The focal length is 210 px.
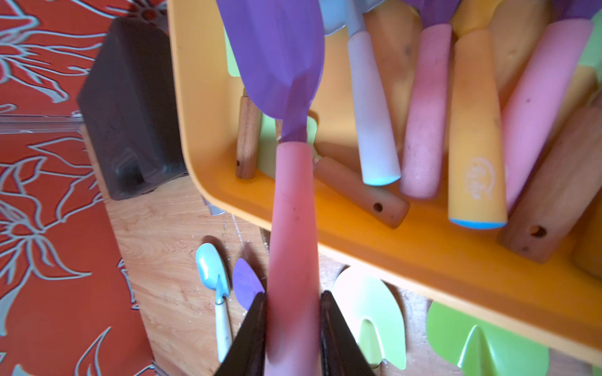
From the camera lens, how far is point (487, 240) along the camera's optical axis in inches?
5.46

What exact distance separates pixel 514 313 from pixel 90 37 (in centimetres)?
56.2

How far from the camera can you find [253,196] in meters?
0.203

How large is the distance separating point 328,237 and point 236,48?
13.7 cm

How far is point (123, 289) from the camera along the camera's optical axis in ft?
2.164

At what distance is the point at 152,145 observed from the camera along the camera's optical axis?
0.857 feet

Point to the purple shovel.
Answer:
(273, 48)

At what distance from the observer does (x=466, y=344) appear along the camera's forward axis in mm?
174

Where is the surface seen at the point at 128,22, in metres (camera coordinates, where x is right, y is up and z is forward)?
(-0.205, 0.185, 0.260)

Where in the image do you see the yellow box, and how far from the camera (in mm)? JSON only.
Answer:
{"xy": [407, 260], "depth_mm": 134}

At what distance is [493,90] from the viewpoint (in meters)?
0.114

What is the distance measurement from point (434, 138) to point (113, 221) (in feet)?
2.576

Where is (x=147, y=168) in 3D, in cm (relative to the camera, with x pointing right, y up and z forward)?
(-19.4, 1.9, 28.0)

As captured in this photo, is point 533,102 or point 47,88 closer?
point 533,102

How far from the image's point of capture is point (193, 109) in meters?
0.210

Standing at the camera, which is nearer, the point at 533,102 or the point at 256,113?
the point at 533,102

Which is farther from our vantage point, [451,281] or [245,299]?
[245,299]

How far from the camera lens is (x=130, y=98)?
0.268 meters

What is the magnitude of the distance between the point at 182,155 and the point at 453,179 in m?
0.288
